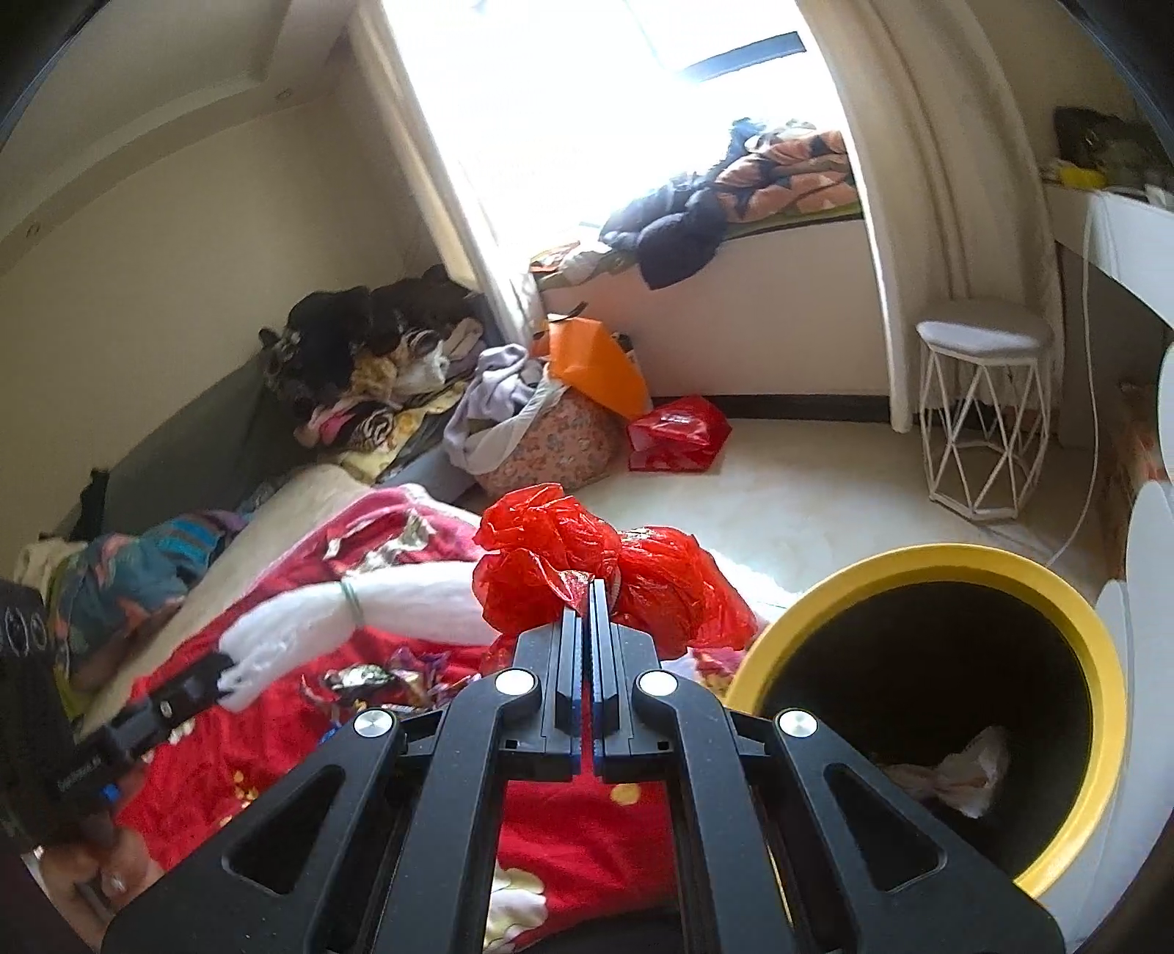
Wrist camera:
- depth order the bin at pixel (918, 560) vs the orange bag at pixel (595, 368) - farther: orange bag
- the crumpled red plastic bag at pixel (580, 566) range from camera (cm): 14
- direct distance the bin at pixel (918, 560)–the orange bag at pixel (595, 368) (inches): 53
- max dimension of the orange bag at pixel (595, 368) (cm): 42
